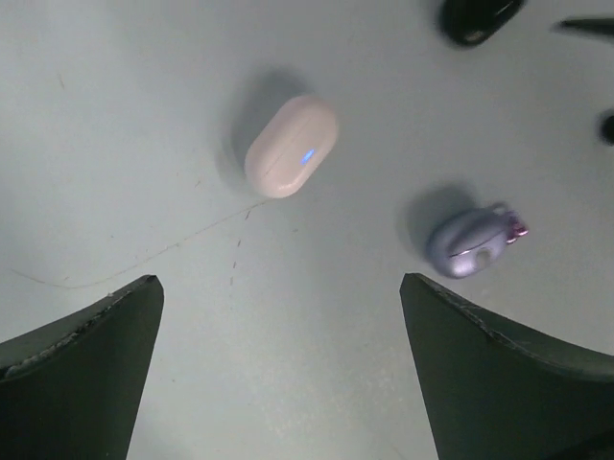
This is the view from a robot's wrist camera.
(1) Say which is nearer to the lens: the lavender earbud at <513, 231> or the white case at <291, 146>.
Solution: white case
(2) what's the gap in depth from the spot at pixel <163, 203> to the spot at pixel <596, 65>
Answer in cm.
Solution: 9.4
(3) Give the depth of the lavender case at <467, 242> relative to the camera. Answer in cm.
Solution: 30.5
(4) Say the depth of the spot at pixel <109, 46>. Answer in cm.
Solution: 21.5
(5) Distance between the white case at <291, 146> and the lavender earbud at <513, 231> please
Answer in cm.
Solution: 21.0
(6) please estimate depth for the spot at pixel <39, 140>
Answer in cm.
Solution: 21.4
